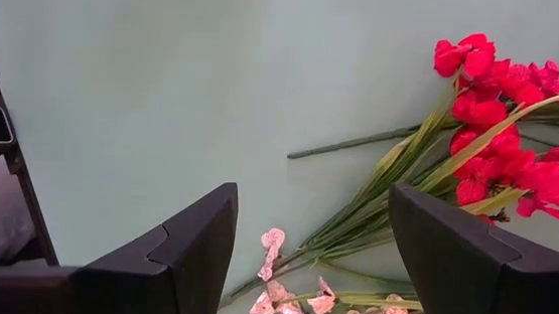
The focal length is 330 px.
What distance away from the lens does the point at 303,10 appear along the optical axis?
0.803ft

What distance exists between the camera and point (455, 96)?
208 millimetres

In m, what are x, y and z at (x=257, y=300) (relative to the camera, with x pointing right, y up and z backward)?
(-0.016, -0.106, -0.246)

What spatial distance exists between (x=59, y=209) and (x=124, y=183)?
0.075m

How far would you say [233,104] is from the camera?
25.9cm

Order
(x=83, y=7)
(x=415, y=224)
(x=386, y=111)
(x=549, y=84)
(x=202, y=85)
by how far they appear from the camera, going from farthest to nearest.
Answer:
(x=83, y=7) > (x=202, y=85) > (x=386, y=111) > (x=549, y=84) > (x=415, y=224)

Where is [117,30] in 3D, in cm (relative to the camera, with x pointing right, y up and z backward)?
(-14.7, 11.5, -29.6)

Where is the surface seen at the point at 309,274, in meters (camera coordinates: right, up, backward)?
(0.022, -0.084, -0.236)

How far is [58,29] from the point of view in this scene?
317 millimetres

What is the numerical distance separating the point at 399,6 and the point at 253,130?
139mm

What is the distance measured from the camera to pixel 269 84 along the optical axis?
0.823 feet

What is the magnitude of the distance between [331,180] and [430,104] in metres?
0.085

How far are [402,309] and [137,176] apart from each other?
227 mm

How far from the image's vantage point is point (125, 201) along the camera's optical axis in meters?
0.285

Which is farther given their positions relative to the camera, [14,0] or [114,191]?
[14,0]

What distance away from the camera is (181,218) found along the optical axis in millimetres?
78

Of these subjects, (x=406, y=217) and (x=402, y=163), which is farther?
(x=402, y=163)

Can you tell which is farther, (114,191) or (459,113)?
(114,191)

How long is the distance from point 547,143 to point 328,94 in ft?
0.466

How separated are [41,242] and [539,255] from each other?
373 millimetres

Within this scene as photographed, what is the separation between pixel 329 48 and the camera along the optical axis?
0.780ft

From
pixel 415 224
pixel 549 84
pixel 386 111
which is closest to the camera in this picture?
pixel 415 224

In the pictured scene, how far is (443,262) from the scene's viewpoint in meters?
0.078
